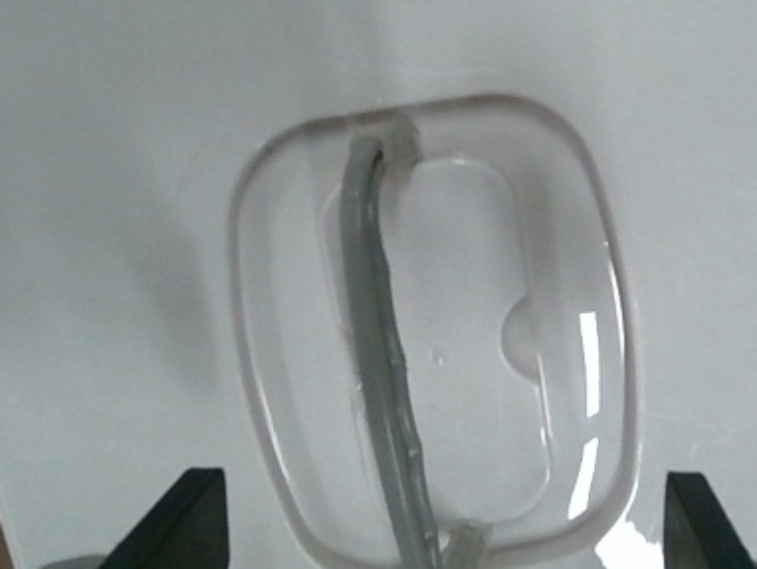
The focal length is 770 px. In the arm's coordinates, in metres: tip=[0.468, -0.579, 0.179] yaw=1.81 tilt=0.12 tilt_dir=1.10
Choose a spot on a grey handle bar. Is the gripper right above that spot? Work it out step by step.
Grey handle bar: at (393, 375)
Spot straight below the gripper: (442, 446)
Offset right in the picture ≈ -0.012 m
Offset up in the picture ≈ 0.020 m
Picture right, in the arm's axes = (cos(yaw), sin(yaw)) = (cos(1.81), sin(1.81)) = (-0.237, 0.972)
Picture up, in the arm's axes = (-sin(yaw), cos(yaw)) = (-0.972, -0.237)
Move = offset right * picture right + offset up * picture up = -0.012 * (-0.237, 0.972) + 0.020 * (-0.972, -0.237) = (-0.017, -0.016) m
Target = tip + move = (0.468, -0.579) + (-0.017, -0.016) = (0.451, -0.595) m
Length of the move = sqrt((-0.017)^2 + (-0.016)^2) = 0.023 m
Lined up (within 0.02 m)? 0.023 >= 0.02, so no
